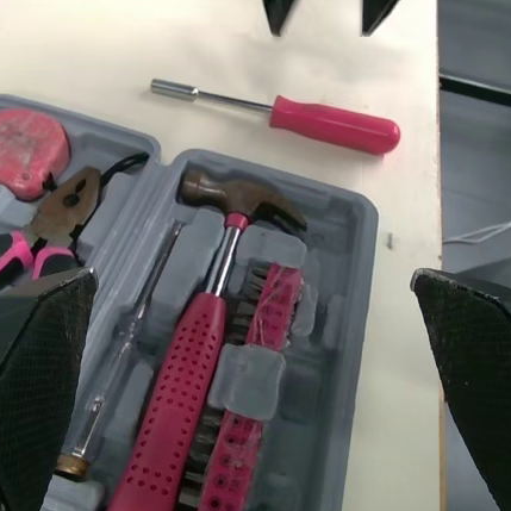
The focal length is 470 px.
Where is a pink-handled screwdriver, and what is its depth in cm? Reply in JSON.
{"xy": [346, 128], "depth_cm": 31.6}
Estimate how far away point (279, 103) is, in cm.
32.1
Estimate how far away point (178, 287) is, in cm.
22.4
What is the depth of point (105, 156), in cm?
28.0
